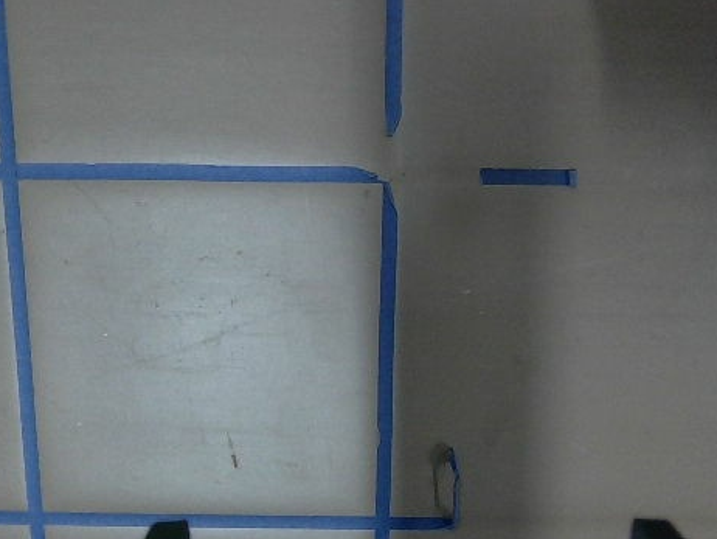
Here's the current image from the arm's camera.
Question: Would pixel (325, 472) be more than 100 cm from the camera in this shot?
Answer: nope

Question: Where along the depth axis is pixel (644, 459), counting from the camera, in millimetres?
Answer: 490 mm

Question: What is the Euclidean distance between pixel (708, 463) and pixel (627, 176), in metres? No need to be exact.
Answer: 0.21 m

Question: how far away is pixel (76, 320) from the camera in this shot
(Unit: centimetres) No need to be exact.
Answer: 47 cm

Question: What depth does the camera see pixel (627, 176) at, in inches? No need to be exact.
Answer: 18 in

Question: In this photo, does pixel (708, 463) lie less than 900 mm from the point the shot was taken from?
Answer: yep

